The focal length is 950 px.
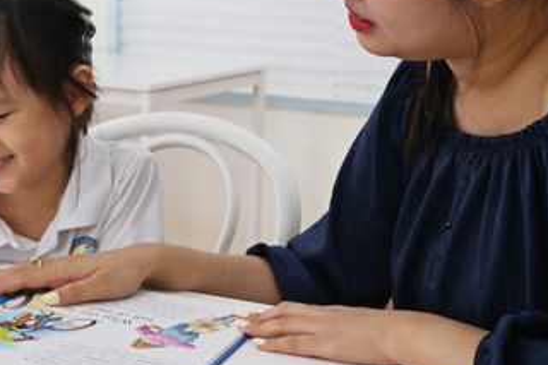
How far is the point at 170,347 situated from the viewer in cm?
78

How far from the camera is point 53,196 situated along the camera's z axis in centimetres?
129

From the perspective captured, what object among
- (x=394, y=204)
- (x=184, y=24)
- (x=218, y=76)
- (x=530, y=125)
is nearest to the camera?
(x=530, y=125)

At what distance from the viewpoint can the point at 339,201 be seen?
1028 mm

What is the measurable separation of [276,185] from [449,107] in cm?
36

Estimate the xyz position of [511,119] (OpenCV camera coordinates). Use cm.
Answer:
(21, -6, 87)

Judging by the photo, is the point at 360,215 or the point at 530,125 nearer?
the point at 530,125

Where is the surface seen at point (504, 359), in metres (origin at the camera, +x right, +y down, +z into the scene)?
(0.16, 0.12, 0.69)

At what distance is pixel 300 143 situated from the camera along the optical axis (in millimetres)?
2982

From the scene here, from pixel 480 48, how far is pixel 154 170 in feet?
1.97

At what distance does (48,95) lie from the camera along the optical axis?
122 cm

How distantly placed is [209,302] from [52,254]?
37 centimetres

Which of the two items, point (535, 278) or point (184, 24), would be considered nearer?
point (535, 278)

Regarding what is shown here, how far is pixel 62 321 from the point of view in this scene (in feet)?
2.71

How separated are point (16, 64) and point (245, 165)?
190cm

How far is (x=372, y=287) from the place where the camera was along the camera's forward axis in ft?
3.36

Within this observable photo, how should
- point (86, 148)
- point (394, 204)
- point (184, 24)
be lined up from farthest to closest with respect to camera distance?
point (184, 24), point (86, 148), point (394, 204)

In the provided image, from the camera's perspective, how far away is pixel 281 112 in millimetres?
2994

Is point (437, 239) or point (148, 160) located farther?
point (148, 160)

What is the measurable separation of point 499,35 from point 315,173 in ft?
7.00

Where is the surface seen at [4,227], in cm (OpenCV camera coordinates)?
(-34, 6, 118)

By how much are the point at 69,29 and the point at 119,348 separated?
629mm

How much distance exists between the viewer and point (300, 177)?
9.82 feet
